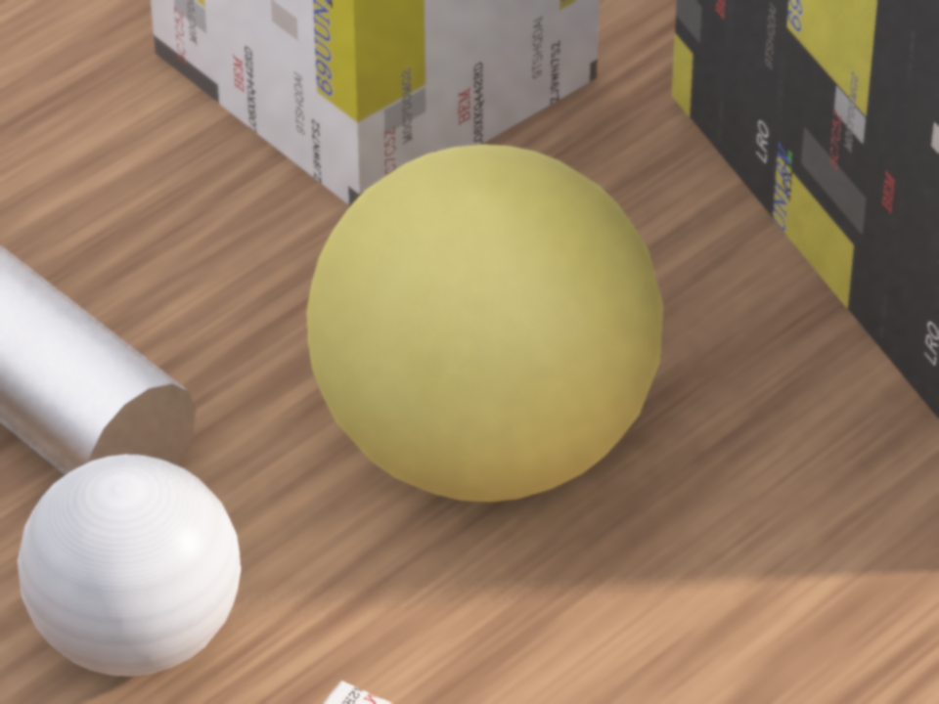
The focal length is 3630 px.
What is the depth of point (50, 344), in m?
0.686
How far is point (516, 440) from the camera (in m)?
0.655
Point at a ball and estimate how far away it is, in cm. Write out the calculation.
Location: (128, 565)
Opposite edges: (79, 467), (177, 663)
Apparent span = sqrt((177 - 79)^2 + (663 - 467)^2) = 219 px
Physical span: about 3.9 cm
Distance from the camera = focal length * physical span / apparent span = 3630 * 3.9 / 219 = 64.6 cm
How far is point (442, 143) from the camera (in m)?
0.757
